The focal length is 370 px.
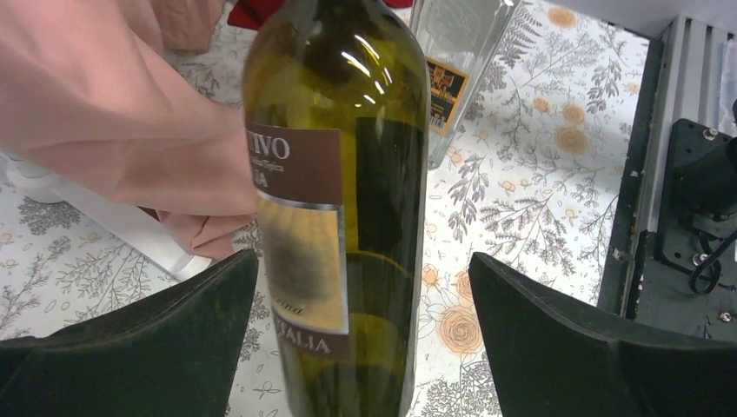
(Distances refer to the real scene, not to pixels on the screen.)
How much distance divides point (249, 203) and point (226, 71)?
0.20 metres

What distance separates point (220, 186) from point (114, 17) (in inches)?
5.88

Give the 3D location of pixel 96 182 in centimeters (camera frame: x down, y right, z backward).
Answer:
(-1.7, -15.5, -20.8)

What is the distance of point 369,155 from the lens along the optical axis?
5.36 inches

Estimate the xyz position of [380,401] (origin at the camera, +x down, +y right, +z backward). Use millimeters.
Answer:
(98, 5, -193)

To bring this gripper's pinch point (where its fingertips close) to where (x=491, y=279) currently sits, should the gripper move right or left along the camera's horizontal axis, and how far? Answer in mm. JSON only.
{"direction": "right", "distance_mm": 43}

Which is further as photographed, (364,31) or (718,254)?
(718,254)

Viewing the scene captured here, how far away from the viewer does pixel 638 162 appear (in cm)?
43.0

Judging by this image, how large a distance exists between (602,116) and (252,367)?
0.47 metres

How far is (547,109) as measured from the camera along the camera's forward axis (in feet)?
1.47

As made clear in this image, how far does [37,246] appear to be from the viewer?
1.077 ft

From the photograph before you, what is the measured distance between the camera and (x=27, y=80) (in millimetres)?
132

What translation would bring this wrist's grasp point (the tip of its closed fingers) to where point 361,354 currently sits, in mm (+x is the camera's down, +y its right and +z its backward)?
(48, -2, -26)

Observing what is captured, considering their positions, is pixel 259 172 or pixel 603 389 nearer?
pixel 603 389

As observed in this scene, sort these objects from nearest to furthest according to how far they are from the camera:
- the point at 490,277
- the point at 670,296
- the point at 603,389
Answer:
the point at 603,389 → the point at 490,277 → the point at 670,296

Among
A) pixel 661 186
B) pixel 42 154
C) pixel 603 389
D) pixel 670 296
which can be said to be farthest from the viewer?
pixel 661 186

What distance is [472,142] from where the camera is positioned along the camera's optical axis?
41.7cm

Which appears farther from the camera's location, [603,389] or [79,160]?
[79,160]

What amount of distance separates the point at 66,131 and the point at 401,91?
0.473 ft

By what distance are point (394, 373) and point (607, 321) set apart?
0.13 m

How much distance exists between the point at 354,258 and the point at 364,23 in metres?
0.09

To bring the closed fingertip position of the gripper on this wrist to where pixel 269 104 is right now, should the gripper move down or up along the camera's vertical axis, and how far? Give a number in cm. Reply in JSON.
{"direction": "up", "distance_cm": 5.7}

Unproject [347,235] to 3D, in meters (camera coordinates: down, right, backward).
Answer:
(0.009, -0.009, -0.148)

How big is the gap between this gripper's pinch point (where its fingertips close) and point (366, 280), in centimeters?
1.4

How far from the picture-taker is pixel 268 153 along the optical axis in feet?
0.45

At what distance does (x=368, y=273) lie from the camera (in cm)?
15.8

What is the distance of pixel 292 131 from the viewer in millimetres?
131
